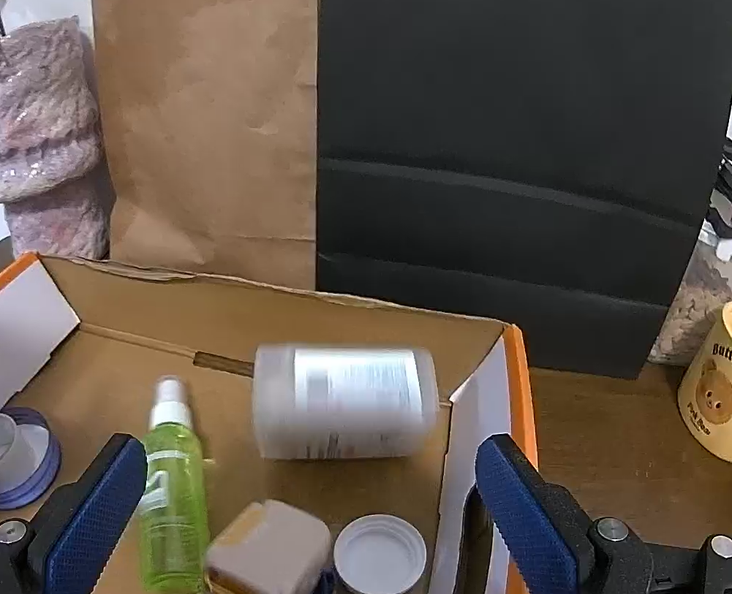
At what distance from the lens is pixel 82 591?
5.9 cm

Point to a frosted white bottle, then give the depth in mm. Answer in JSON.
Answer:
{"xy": [345, 400], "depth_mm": 201}

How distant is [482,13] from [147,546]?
0.298 meters

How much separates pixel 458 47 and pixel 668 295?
208 millimetres

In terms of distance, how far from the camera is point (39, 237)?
12.56 inches

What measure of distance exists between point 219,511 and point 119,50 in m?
0.342

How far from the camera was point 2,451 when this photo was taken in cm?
17.1

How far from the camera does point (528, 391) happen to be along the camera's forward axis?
185mm

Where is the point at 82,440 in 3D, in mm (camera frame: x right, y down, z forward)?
(-164, 85, 216)

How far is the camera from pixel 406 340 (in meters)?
0.242

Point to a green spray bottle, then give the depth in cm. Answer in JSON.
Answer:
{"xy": [173, 510], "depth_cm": 16.2}

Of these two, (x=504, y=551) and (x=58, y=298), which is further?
(x=58, y=298)

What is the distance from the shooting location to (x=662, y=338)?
0.960 ft

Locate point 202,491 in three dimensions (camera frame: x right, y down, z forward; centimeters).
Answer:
(-7.5, 9.1, 18.6)

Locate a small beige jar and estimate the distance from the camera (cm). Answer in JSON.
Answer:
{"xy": [265, 568], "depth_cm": 12.5}

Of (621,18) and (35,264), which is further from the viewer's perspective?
(35,264)

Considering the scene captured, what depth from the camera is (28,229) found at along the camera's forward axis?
312 millimetres

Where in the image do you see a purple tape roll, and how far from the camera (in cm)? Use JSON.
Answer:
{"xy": [48, 461], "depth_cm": 18.8}

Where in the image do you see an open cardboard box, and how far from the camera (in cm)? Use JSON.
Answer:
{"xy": [473, 400], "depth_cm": 23.2}

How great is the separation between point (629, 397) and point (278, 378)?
9.78 inches

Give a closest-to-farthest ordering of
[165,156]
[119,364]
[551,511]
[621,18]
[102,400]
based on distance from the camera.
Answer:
[551,511]
[621,18]
[102,400]
[119,364]
[165,156]

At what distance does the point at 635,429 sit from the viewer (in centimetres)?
25.6

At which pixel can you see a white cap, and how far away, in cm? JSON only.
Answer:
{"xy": [379, 555], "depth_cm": 17.1}
